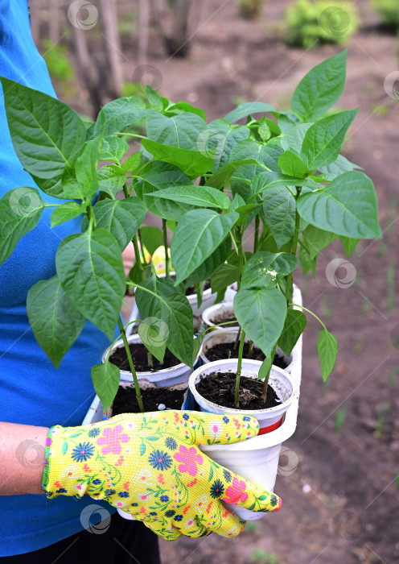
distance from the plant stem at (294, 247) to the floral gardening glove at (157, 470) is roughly 24 centimeters
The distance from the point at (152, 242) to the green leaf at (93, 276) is 31 centimeters.
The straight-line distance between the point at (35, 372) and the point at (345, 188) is 39 centimeters.
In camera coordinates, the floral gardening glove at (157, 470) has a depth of 75 centimeters.
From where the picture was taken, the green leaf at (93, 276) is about 66 centimeters away.
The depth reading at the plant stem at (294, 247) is 75 centimeters.
